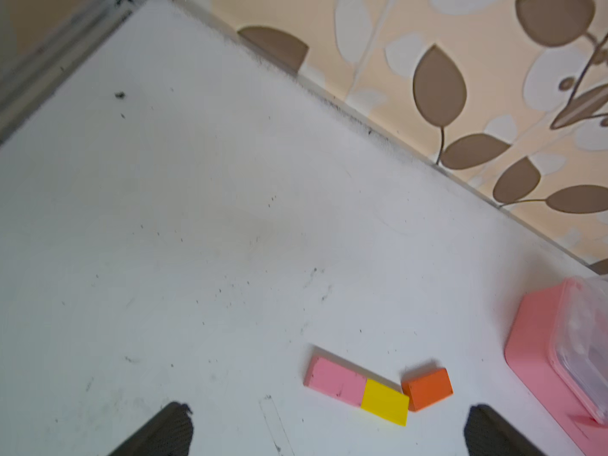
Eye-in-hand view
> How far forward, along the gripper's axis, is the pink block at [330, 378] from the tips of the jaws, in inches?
5.5
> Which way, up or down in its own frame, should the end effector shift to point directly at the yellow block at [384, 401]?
down
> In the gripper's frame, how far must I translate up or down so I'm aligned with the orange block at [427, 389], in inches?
down 7.3
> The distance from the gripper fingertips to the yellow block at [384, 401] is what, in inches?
9.1
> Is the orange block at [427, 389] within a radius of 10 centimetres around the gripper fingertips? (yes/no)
no
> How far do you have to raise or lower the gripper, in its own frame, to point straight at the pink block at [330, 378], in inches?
down 5.6
